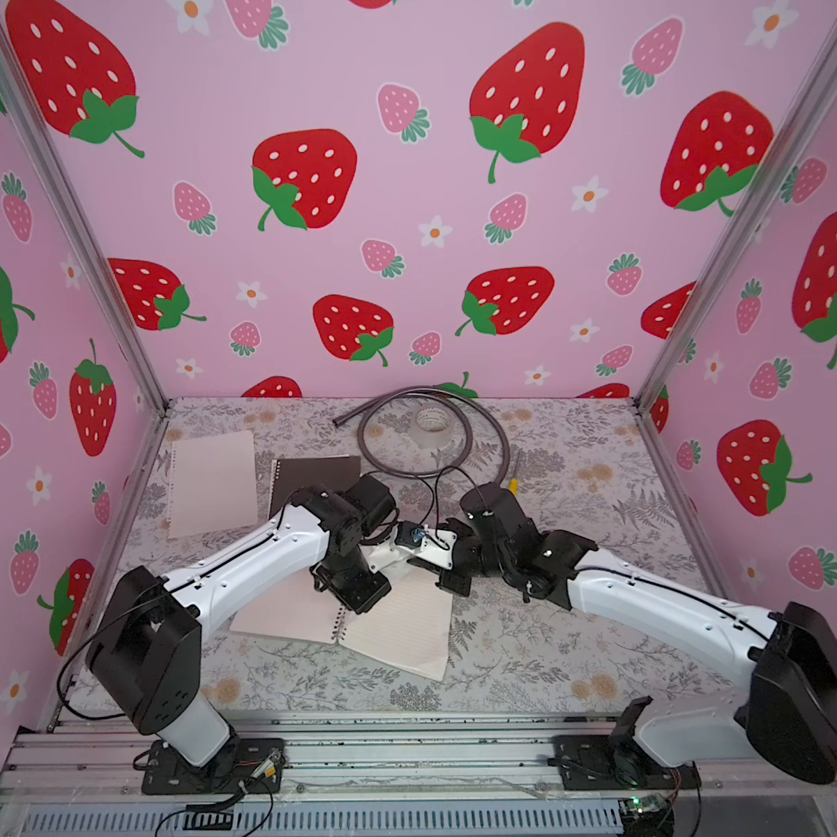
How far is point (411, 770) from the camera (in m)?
0.759
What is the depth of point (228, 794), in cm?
72.5
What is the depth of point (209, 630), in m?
0.468
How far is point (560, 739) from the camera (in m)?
0.774
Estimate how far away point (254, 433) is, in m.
1.181
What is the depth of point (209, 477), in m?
1.099
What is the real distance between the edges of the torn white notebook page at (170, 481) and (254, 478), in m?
0.180
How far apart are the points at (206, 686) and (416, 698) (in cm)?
34.2
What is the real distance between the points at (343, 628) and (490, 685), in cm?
25.9
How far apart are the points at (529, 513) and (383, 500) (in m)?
0.477
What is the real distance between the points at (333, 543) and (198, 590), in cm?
17.3
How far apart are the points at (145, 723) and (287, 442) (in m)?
0.770
